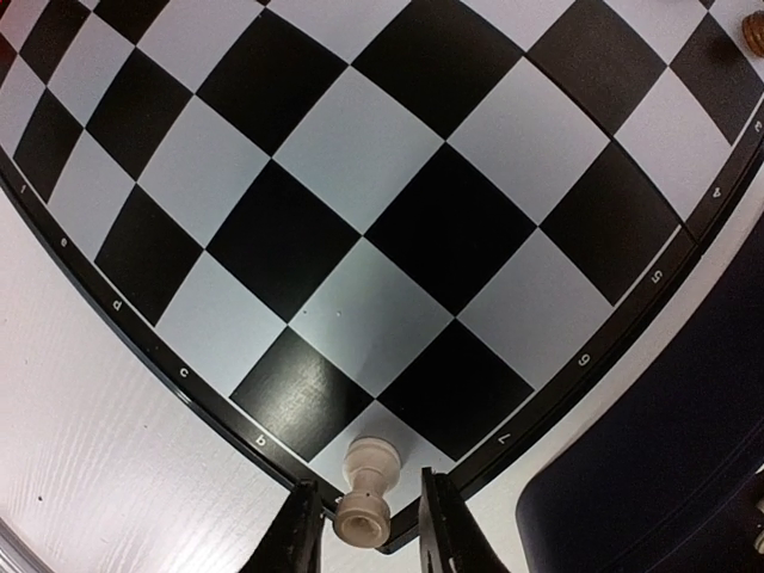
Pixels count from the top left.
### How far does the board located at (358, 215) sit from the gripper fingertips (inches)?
2.8 in

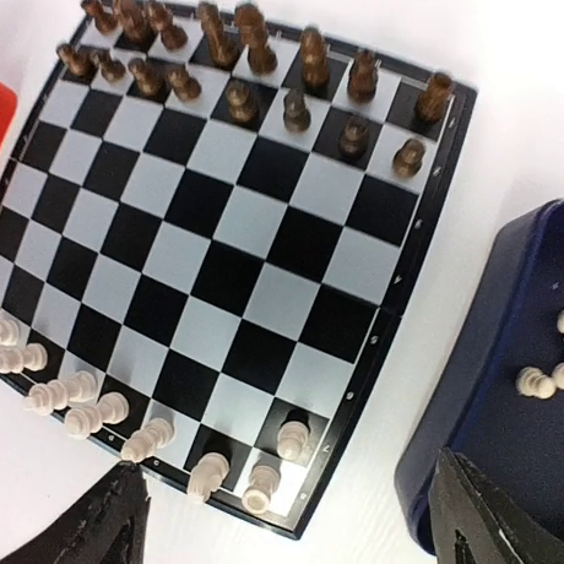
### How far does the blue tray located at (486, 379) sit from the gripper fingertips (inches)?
4.4 in

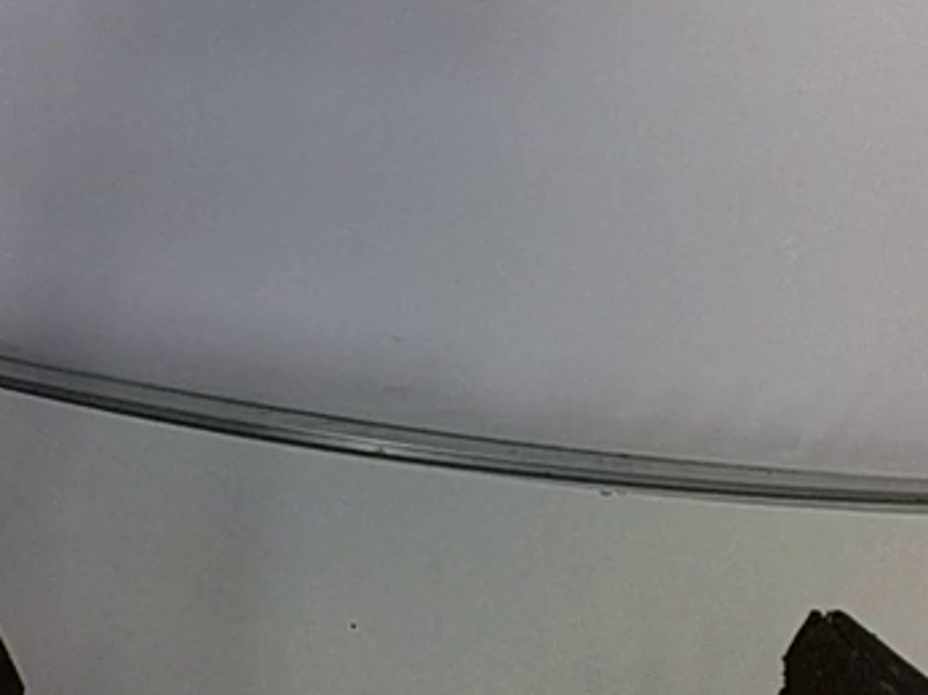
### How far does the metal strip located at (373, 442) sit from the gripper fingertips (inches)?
13.4 in

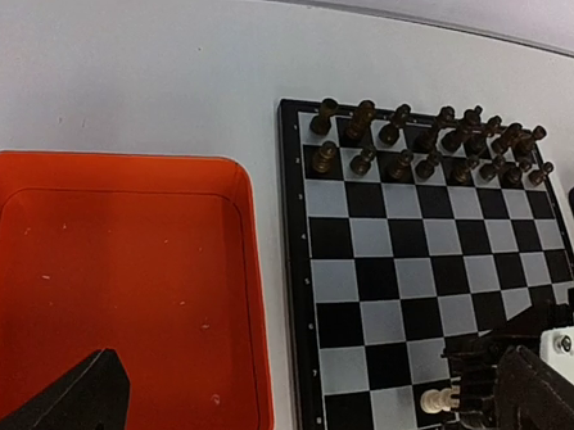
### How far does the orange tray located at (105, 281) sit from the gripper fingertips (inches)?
8.8 in

